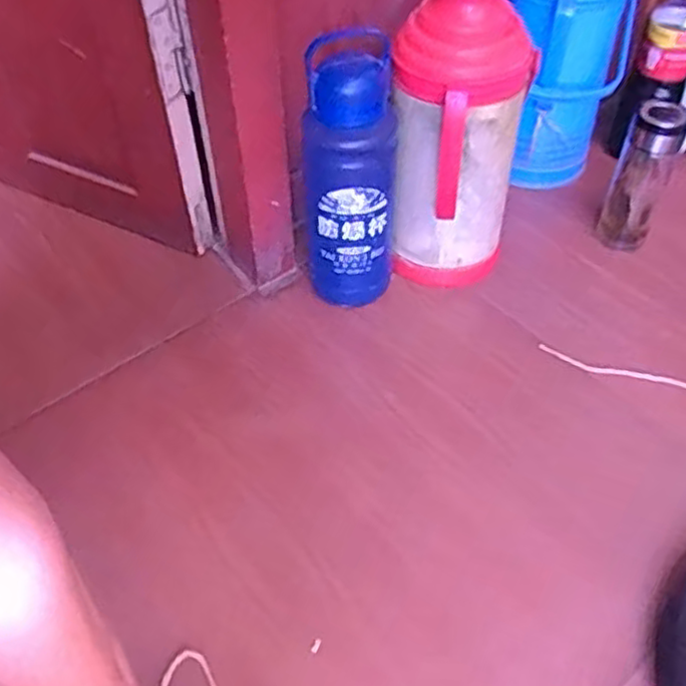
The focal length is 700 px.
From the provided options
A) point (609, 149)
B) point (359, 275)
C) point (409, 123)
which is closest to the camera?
point (409, 123)

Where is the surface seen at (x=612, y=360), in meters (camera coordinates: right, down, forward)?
(0.311, 0.020, 0.818)

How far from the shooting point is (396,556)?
66.6 cm

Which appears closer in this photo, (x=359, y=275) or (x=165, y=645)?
(x=165, y=645)

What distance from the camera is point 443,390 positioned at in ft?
2.672

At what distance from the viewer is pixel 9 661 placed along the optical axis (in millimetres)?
320

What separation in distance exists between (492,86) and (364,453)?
1.306ft

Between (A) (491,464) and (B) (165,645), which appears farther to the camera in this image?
(A) (491,464)

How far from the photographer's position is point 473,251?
87.1cm

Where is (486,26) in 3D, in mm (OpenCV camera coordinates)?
(140, -309, 687)

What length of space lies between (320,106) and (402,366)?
31.1cm

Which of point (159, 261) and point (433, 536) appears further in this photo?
point (159, 261)

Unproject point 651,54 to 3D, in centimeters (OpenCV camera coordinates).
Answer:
(40.3, -37.7, 92.6)

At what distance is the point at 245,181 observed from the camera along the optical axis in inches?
31.01

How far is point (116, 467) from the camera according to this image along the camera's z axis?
723 mm

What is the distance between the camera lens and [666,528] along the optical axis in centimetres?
66.8

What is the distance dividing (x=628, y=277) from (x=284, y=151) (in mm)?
466

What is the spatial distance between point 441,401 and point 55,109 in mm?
605

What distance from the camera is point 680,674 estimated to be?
574 mm

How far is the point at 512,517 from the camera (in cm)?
69.4

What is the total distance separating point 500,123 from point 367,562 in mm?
469

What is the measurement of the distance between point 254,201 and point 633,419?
19.31 inches

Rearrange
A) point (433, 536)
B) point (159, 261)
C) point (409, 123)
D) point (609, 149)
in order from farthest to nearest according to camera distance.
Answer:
point (609, 149), point (159, 261), point (409, 123), point (433, 536)
